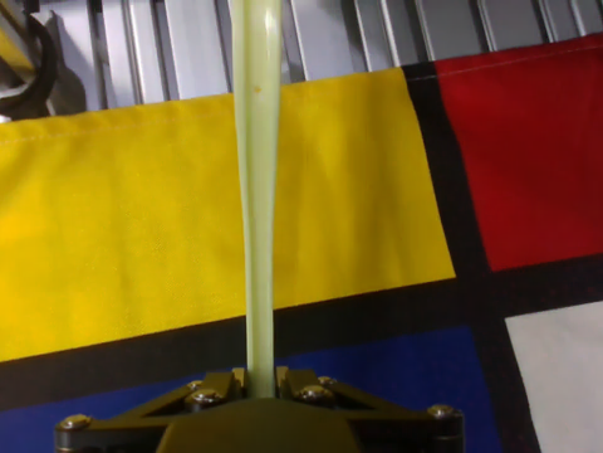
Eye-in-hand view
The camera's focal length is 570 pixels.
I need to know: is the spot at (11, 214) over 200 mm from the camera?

Yes.

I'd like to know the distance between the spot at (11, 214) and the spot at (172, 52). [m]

About 0.137 m.

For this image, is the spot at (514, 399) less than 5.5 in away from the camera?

No.

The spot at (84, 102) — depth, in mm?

About 339 mm.

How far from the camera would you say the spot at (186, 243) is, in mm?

About 323 mm.

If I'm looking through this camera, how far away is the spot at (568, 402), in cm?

About 31.7 cm.

